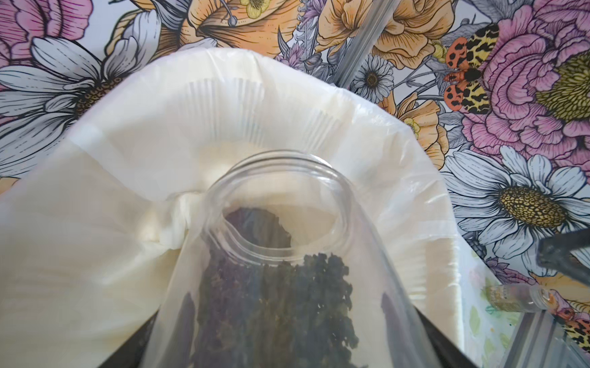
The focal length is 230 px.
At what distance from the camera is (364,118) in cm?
19.8

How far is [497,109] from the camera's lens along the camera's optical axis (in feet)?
1.533

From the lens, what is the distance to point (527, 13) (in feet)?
1.265

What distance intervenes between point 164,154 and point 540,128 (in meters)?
0.620

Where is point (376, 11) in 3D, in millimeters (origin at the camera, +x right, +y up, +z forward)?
(194, 383, 539)

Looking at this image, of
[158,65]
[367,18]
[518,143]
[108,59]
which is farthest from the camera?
[367,18]

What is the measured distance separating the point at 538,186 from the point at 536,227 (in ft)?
0.306

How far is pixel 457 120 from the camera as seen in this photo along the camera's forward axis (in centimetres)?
52.7

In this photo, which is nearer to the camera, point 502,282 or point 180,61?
point 180,61

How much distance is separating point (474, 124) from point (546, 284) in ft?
1.254

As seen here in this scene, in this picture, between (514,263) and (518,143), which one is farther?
(514,263)

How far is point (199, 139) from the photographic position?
8.41 inches

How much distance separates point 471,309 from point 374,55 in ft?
2.001

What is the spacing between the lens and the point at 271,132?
9.70 inches

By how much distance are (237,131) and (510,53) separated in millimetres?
515

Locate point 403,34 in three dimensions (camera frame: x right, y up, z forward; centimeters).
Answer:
(25.4, 33.0, 53.7)

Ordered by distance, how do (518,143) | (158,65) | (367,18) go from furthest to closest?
1. (367,18)
2. (518,143)
3. (158,65)

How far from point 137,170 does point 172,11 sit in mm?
236

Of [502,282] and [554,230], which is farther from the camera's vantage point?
[502,282]

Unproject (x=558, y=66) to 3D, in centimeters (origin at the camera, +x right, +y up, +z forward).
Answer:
(43.7, 18.3, 38.5)

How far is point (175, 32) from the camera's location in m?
0.301

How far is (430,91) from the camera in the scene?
543mm

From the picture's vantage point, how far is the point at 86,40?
0.804ft
